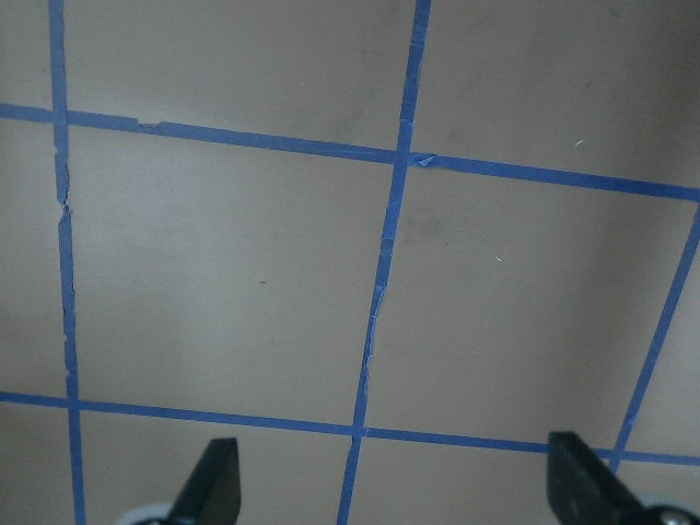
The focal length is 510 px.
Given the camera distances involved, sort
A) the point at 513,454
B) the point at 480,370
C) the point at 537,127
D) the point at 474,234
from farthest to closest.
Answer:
the point at 513,454 > the point at 480,370 > the point at 474,234 > the point at 537,127

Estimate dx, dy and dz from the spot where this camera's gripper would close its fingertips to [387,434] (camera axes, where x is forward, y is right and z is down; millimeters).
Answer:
(284, 19, 91)

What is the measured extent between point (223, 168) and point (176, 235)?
0.208ft

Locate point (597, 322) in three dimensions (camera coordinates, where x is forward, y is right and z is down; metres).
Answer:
(0.413, 0.200, 0.047)

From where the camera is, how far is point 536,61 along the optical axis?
13.74 inches

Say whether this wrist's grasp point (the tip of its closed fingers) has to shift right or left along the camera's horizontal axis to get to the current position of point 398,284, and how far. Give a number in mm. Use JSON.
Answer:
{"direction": "right", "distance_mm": 25}

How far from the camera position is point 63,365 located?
416 mm

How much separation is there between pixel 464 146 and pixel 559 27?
3.87 inches

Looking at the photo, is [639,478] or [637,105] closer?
[637,105]

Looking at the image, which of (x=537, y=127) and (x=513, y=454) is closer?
(x=537, y=127)

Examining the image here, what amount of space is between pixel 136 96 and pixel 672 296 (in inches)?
17.13

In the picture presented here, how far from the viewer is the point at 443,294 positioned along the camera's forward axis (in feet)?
1.322

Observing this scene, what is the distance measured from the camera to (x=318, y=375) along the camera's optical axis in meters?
0.424

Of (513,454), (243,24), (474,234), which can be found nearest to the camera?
(243,24)

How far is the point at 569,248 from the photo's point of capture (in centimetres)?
39.3

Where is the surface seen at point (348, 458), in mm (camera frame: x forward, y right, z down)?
(451, -3, 173)

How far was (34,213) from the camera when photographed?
0.375 m

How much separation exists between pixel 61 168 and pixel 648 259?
17.60 inches

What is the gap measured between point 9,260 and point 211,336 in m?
0.162

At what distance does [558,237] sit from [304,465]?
0.951ft

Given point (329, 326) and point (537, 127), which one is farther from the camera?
point (329, 326)

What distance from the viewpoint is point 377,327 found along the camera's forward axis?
41.1cm

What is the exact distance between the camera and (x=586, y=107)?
35.9 cm

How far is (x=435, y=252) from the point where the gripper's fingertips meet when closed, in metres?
0.246

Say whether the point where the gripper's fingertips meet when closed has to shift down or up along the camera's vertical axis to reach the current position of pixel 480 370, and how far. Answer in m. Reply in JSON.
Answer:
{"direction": "down", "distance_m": 0.031}

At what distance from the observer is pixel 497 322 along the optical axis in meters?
0.411

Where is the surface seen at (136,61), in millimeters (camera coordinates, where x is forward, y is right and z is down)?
(344, -146, -138)
